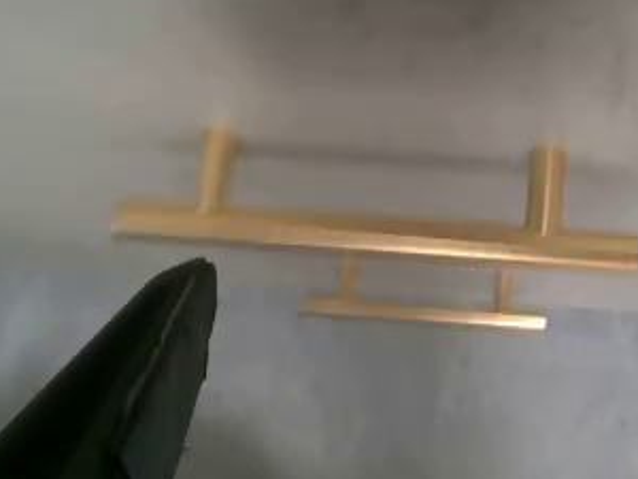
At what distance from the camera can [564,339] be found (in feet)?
1.771

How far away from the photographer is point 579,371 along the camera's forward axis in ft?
1.737

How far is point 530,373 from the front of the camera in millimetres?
539

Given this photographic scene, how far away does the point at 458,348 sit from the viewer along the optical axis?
0.555m

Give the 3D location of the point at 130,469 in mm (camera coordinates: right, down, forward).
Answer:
(-23, 29, 89)

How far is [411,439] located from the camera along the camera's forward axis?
0.557m

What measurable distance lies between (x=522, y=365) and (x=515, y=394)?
0.97 inches

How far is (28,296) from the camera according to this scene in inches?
26.04

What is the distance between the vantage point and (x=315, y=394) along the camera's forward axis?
22.89 inches

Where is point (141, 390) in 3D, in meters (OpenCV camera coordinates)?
(-0.023, 0.020, 0.094)

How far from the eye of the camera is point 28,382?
0.654 m

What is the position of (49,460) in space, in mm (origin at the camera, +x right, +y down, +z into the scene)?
(-32, 27, 87)

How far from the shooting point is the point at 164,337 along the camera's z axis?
10.4 cm
